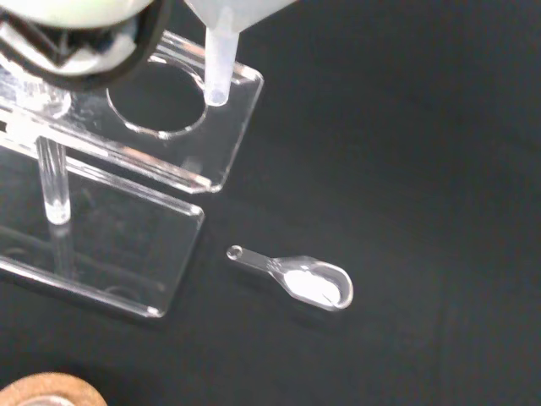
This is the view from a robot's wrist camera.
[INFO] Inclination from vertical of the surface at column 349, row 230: 90 deg
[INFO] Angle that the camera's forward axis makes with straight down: 32 deg
